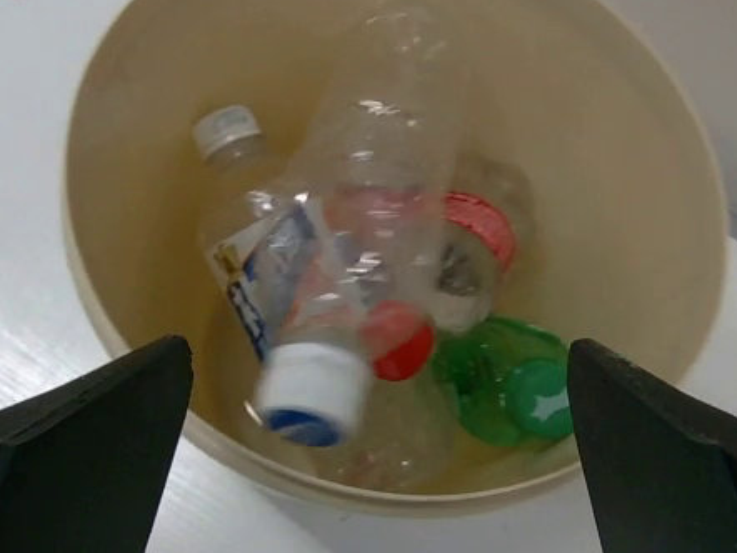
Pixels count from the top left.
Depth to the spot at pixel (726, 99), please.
492 mm

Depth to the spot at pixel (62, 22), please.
519 mm

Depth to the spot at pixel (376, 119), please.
299 mm

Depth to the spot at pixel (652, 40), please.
488 mm

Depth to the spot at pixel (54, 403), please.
102 mm

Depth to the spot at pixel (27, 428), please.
93 mm

